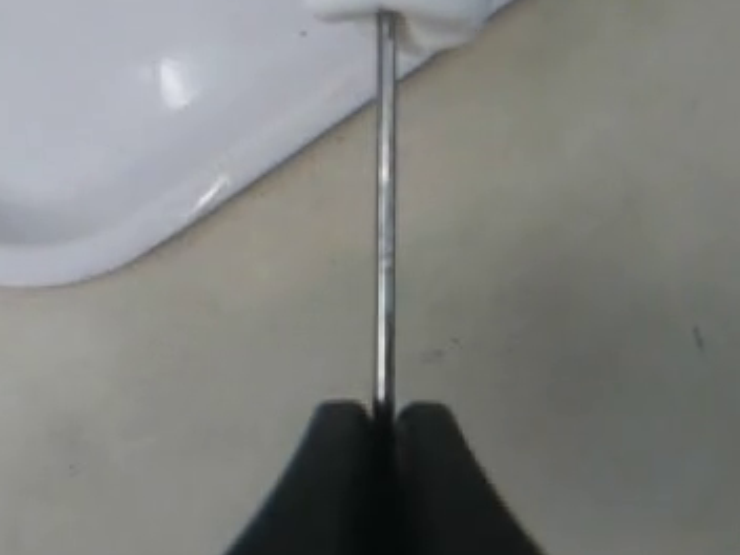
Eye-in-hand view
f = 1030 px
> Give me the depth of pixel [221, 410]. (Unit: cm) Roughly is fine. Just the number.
19
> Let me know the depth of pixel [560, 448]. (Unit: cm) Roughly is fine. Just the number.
21
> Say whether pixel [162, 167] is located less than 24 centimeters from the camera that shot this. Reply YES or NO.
YES
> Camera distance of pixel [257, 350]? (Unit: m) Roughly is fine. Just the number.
0.19
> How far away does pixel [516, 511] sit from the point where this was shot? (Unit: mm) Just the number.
201
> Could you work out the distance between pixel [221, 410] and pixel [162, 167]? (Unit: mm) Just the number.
46
